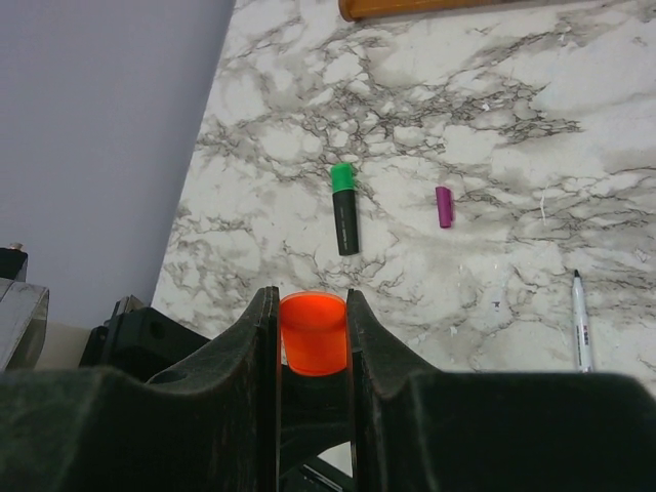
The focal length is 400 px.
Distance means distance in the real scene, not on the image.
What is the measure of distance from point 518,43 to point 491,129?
90 mm

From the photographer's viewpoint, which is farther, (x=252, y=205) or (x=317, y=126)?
(x=252, y=205)

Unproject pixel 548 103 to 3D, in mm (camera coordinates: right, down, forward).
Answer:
(201, -135, 367)

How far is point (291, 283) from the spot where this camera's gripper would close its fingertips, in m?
0.353

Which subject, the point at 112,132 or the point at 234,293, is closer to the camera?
the point at 234,293

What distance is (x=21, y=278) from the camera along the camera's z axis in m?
0.131

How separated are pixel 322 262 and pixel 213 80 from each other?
1.313 ft

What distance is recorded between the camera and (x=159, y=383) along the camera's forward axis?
0.226ft

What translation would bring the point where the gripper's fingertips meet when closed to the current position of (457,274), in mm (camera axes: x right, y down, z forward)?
(128, 5, 238)

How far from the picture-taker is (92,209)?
603 mm

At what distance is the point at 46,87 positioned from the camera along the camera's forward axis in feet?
1.745

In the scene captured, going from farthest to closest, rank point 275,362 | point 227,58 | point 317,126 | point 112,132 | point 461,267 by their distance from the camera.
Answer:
point 227,58, point 112,132, point 317,126, point 461,267, point 275,362

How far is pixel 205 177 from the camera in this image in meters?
0.634

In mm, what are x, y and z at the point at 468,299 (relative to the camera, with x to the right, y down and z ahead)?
(129, 48, 377)

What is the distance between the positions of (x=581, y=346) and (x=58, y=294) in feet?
2.158

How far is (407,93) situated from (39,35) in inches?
18.95

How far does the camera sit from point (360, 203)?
463 millimetres

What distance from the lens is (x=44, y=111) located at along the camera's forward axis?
534 millimetres

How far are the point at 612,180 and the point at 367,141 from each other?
0.248 meters

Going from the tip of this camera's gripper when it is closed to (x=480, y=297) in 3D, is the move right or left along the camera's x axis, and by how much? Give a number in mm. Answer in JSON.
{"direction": "right", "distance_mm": 144}

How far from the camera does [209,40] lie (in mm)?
710

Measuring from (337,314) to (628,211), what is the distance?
29.8cm

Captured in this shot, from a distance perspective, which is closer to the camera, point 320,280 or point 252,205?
point 320,280

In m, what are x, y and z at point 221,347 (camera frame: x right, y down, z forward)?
(-0.025, 0.022, 0.091)

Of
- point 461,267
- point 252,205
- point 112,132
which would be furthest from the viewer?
point 112,132

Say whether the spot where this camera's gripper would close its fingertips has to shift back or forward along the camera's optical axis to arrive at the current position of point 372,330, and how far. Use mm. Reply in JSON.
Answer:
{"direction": "back", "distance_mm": 47}

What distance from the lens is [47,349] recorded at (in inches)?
5.86
